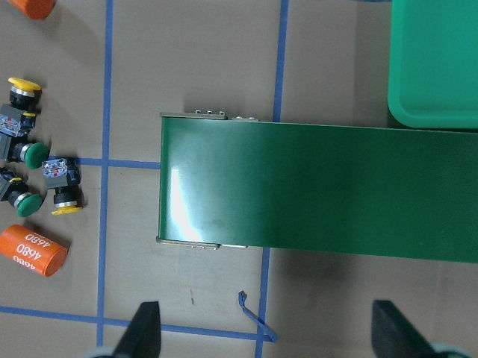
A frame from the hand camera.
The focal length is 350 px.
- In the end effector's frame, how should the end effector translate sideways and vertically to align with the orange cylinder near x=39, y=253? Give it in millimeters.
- Left: 287 millimeters, down: 75 millimeters.
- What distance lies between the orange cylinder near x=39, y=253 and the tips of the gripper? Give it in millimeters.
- 425 millimeters.
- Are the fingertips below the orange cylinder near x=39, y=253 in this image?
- Yes.
